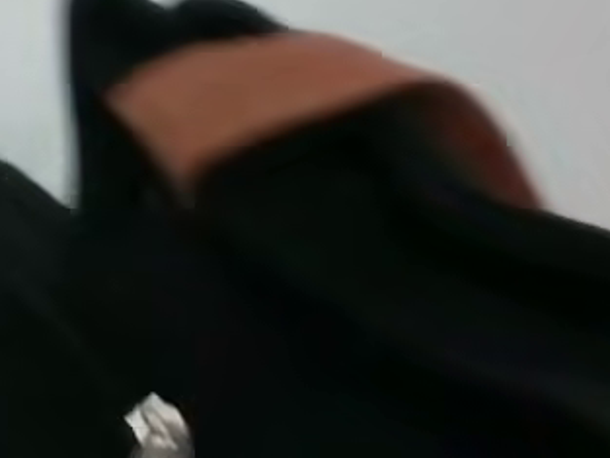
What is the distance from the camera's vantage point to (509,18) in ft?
1.591

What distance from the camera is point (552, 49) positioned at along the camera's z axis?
0.468 metres

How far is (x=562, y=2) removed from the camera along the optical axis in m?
0.484

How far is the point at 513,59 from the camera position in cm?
46.9

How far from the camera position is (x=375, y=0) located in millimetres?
506

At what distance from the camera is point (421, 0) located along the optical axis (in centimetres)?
50.1

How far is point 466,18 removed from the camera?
490 millimetres

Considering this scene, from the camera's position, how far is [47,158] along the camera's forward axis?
18.73 inches
